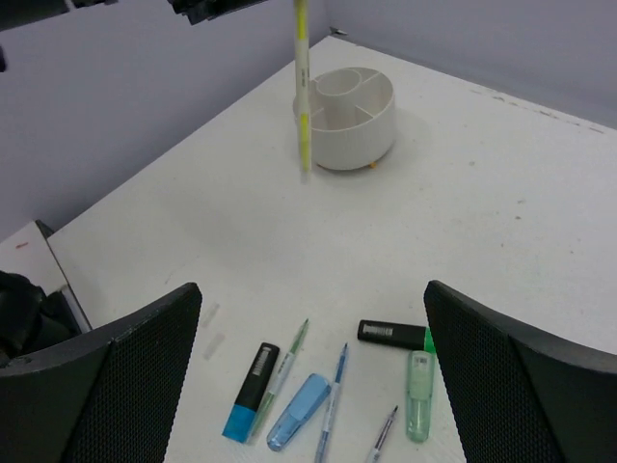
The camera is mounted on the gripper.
1. Which sideways move, left or right, lines the gripper up with the mint-green highlighter at pixel (417, 394)?
Options: left | right
right
2. Out of reach or not: with a 100 cm straight-line reach from the fingertips, is the tub at pixel (346, 116) out of reach?
Options: Yes | No
No
3. Compared to the mint-green highlighter at pixel (417, 394), is the pale blue marker at pixel (297, 424) more to the left or to the right in this photo?
Options: left | right
left
4. If the goal is alignment with the black-and-blue highlighter at pixel (253, 381), is the correct sideways move for the gripper right or left?
Options: left | right
left
5. The tub at pixel (346, 116) won't move. To reach it, does the mint-green highlighter at pixel (417, 394) go up or down in the image?
Options: up | down
up
